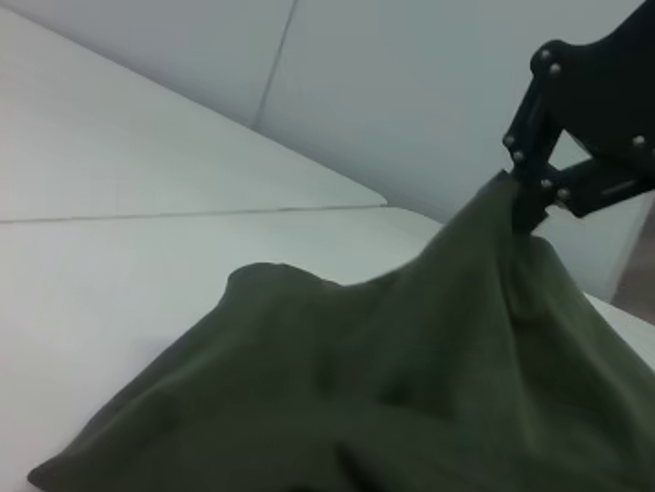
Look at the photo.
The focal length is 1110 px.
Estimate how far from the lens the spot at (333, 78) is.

About 106.2 centimetres

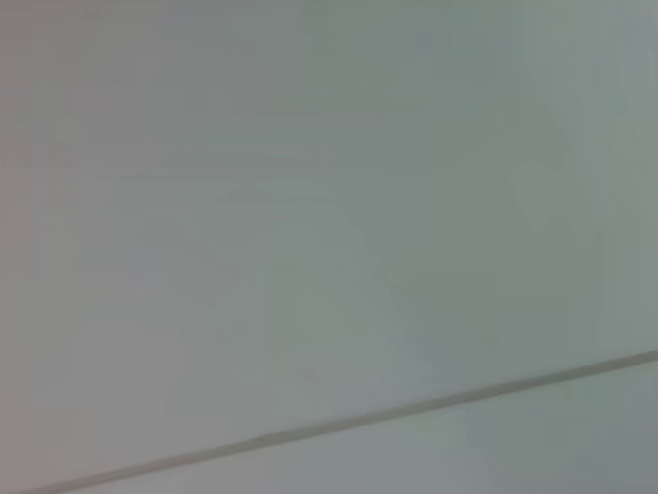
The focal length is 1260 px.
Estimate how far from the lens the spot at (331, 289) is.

About 40.9 centimetres

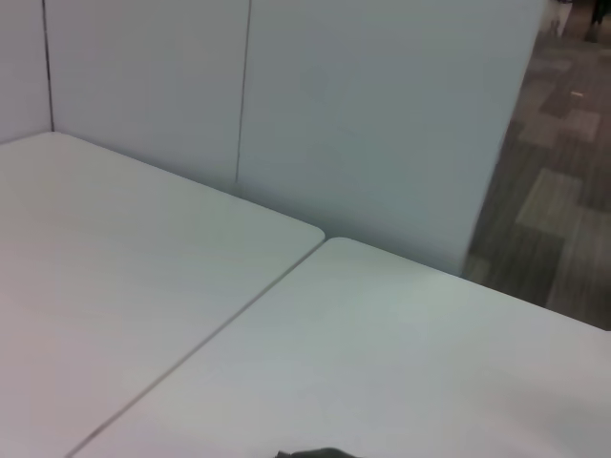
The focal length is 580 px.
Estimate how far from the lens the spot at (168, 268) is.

About 75.2 centimetres

